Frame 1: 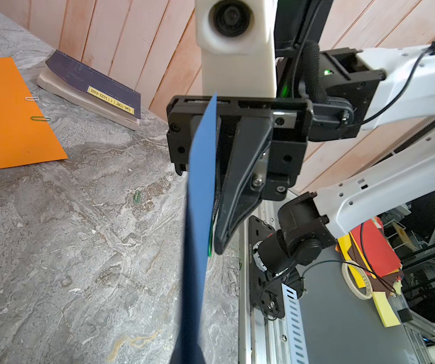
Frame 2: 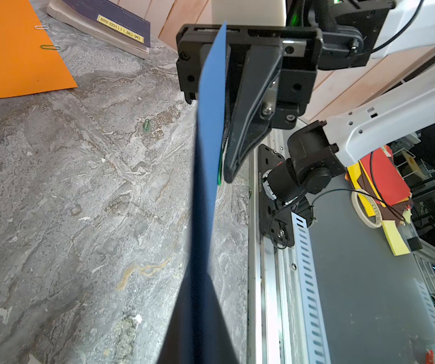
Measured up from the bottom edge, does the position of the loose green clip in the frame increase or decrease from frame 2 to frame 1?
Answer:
decrease
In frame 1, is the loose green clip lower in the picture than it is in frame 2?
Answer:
yes
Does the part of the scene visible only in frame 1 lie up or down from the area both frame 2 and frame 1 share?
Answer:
up
